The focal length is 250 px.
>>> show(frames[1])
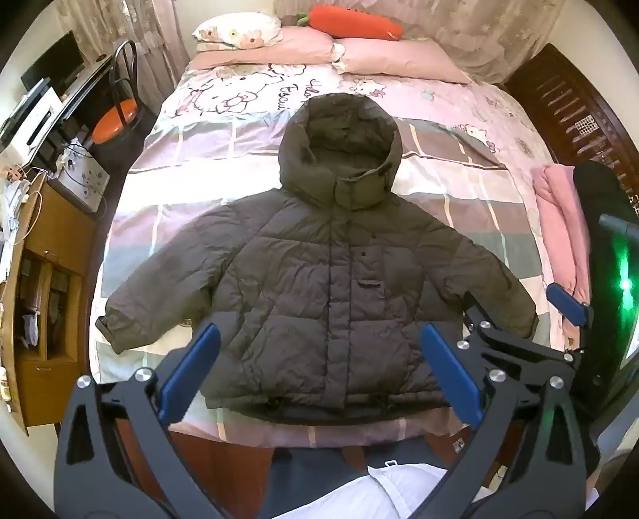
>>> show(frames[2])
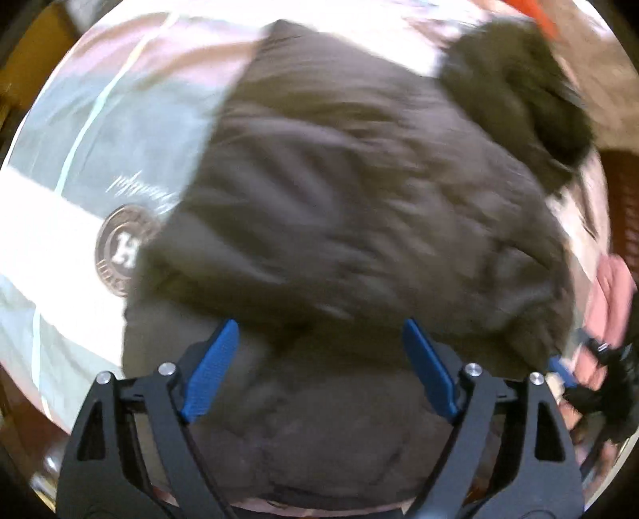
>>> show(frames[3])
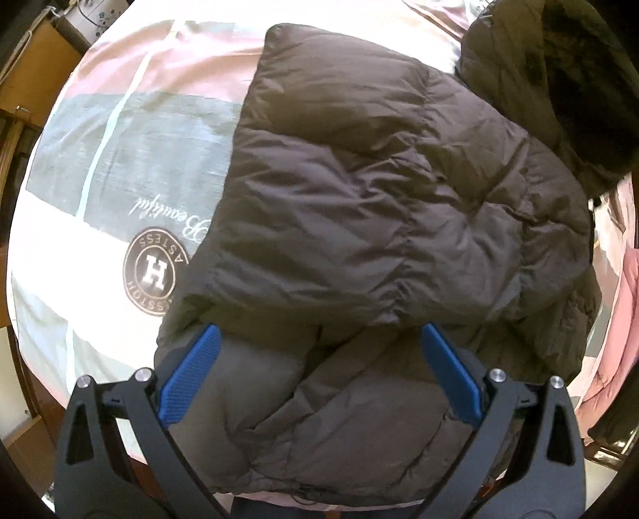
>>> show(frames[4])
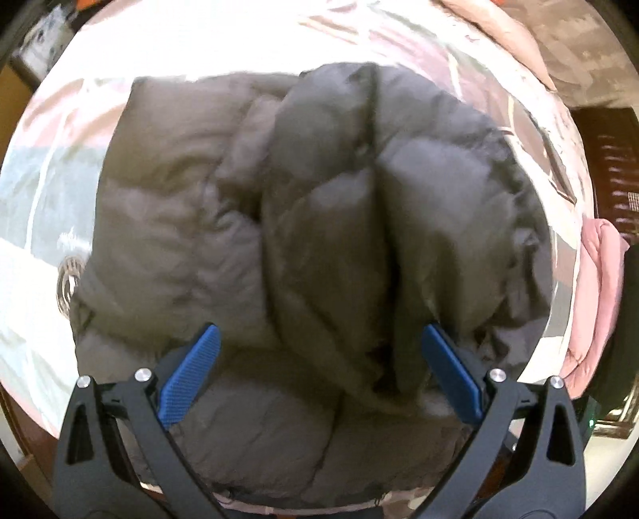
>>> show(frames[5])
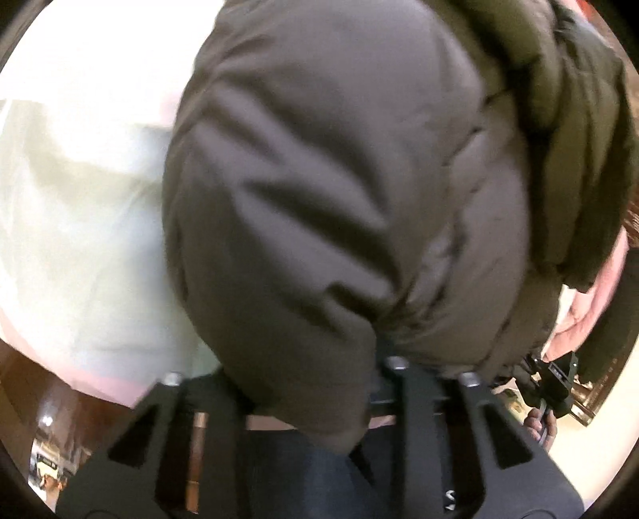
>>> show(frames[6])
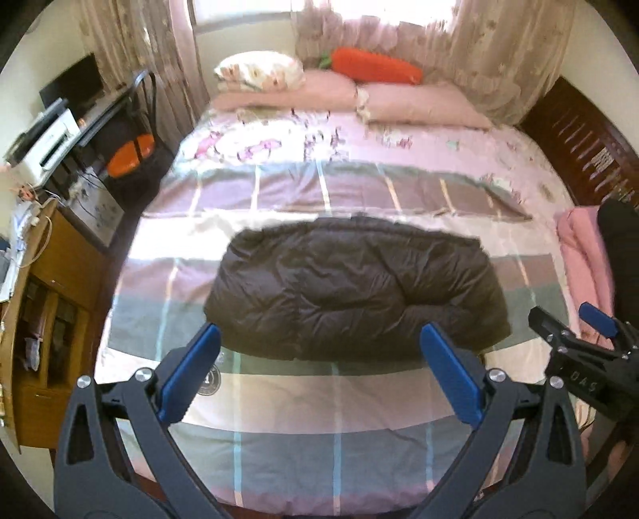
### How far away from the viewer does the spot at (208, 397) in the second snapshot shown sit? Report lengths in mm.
75 mm

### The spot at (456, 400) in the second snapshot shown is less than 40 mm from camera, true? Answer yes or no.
no

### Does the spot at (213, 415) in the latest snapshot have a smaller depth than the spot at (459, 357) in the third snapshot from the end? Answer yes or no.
no

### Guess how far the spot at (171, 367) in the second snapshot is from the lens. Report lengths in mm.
69 mm

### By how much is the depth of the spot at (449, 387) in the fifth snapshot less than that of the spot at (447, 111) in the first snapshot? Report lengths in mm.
717 mm

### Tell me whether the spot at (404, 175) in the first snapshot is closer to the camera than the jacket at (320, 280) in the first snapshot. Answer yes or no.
no

